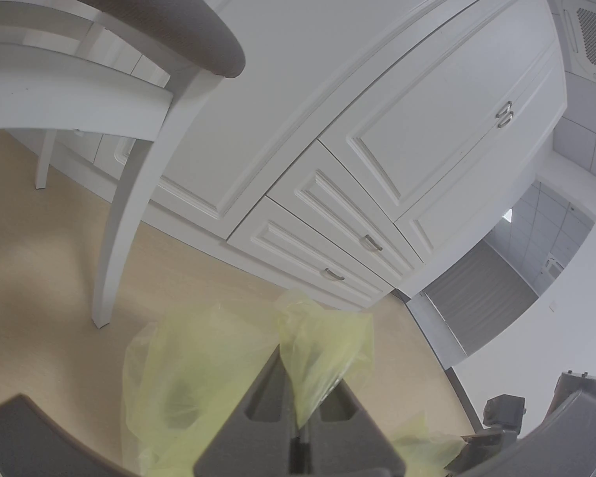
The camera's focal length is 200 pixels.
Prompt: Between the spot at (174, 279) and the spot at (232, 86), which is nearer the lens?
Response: The spot at (232, 86)

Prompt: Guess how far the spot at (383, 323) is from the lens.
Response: Approximately 126.8 centimeters

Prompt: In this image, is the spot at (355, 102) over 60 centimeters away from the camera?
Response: No

